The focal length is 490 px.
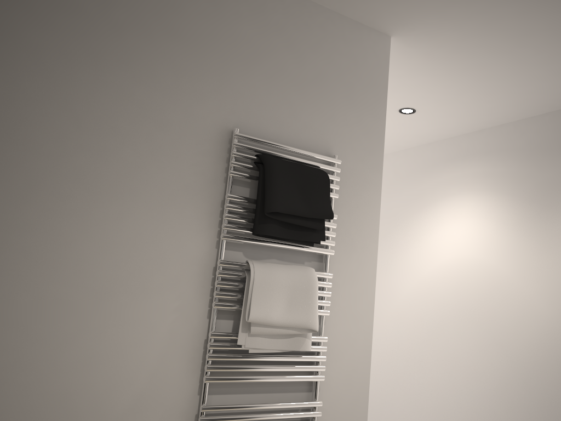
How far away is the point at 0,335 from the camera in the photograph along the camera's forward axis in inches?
52.1

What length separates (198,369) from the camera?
1594 millimetres

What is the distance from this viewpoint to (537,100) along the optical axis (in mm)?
2734

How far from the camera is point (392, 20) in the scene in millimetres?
2084

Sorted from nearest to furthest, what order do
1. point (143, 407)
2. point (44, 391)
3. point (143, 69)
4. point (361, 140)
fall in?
point (44, 391) → point (143, 407) → point (143, 69) → point (361, 140)

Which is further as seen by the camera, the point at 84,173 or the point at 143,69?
the point at 143,69

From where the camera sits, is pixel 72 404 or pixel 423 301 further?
pixel 423 301

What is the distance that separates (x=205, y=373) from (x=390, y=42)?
1.65 metres

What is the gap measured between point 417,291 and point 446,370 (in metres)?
0.57

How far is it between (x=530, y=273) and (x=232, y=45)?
85.2 inches

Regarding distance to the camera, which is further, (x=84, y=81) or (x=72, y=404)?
(x=84, y=81)

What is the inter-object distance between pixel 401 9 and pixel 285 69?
56 centimetres

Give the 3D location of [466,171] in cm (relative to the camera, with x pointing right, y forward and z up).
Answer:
(128, 333, 16)

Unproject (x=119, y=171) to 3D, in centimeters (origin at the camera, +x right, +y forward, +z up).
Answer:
(-51, 153, 7)

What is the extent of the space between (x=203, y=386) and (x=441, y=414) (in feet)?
7.22

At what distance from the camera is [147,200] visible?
1568 mm

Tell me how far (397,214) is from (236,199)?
7.90 feet

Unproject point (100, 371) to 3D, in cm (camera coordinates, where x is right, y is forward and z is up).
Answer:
(-53, 144, -52)

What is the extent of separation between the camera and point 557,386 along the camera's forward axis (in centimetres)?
257

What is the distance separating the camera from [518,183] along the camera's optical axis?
2975 mm

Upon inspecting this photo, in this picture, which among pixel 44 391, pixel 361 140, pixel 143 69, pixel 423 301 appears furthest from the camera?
pixel 423 301

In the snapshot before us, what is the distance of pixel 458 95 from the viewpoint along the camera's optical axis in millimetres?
2773

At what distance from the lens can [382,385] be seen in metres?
3.65
